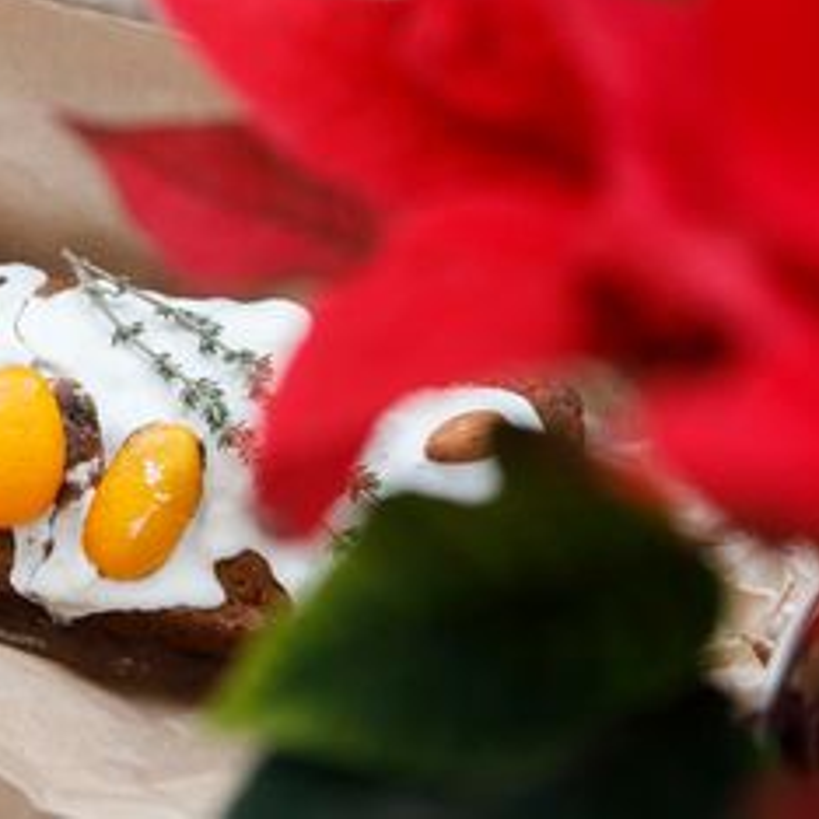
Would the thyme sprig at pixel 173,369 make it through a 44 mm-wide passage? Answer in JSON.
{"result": true}
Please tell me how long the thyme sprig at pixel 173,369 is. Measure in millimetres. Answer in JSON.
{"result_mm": 93}
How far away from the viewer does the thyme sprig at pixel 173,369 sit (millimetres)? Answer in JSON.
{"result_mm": 795}
